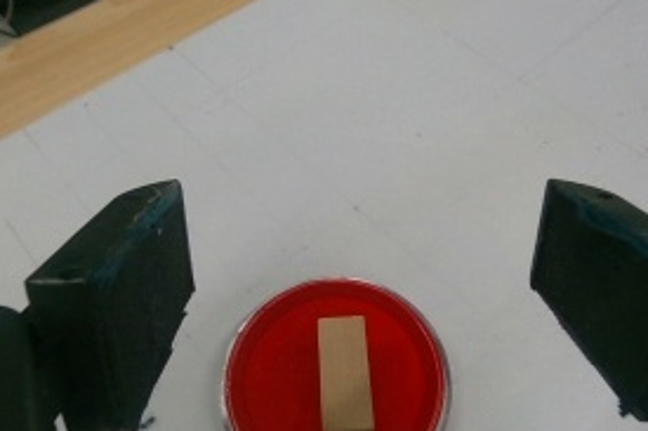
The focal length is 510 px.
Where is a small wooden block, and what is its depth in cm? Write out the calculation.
Position in the image: (345, 378)
Edge pixels: (319, 380), (368, 377)
Size in pixels = √((368 − 319)² + (380 − 377)²) = 49 px
True size ≈ 1.5 cm
Distance = focal length × true size ÷ size in pixels = 510 × 1.5 ÷ 49 = 15.6 cm
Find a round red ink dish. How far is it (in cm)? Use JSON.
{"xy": [279, 366], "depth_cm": 18.2}
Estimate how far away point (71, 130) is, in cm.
25.6
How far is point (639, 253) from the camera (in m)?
0.082
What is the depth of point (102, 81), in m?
0.277
